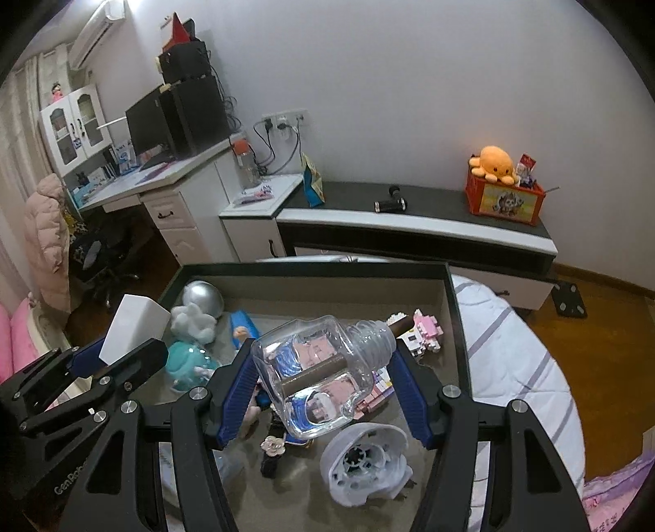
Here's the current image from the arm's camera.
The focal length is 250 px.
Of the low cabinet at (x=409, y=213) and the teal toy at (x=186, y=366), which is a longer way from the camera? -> low cabinet
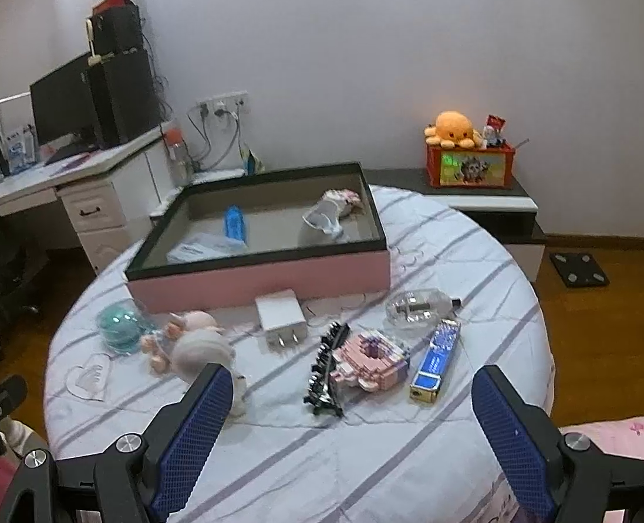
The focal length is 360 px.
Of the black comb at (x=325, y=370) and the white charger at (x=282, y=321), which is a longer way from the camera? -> white charger
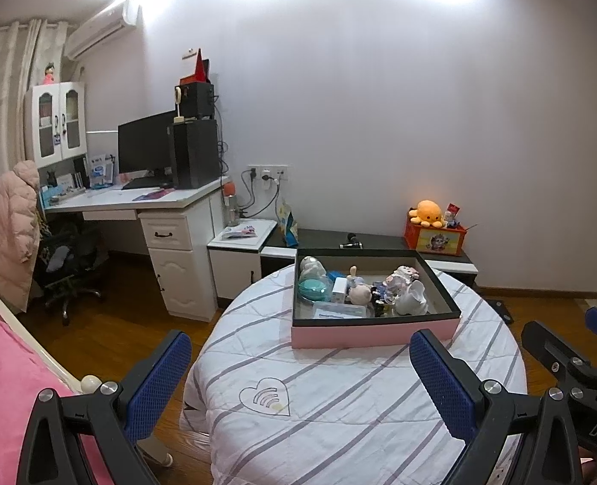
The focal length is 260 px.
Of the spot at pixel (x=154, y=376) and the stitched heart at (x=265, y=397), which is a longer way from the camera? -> stitched heart at (x=265, y=397)
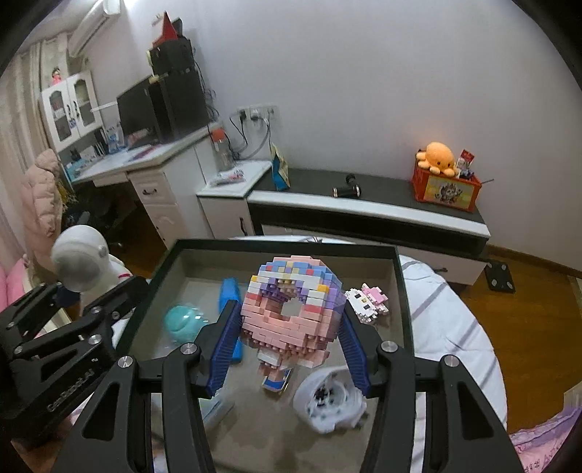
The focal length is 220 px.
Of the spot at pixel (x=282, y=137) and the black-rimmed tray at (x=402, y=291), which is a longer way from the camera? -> spot at pixel (x=282, y=137)
